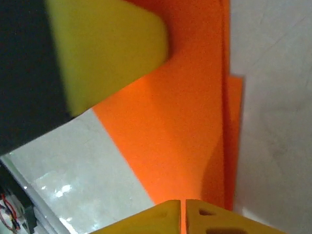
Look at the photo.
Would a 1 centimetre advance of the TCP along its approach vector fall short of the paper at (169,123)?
yes

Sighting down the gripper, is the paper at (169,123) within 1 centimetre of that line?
no

